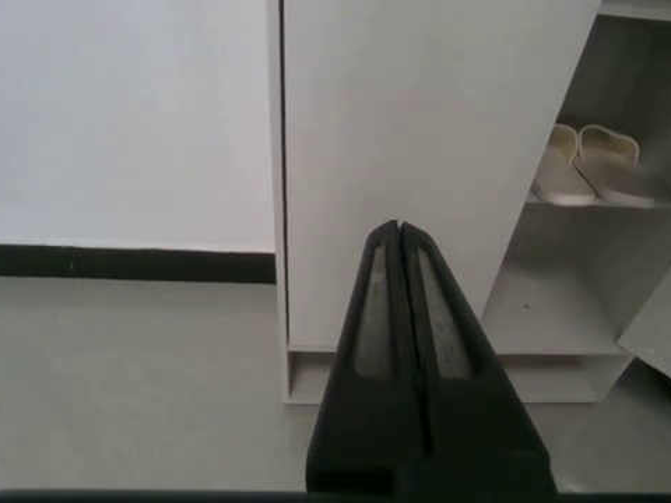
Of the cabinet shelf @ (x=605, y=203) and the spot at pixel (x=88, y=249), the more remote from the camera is the spot at pixel (x=88, y=249).
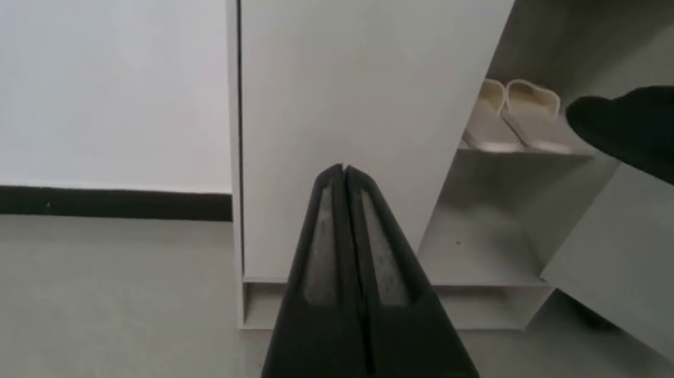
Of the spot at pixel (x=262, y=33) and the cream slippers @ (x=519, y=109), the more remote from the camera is the cream slippers @ (x=519, y=109).
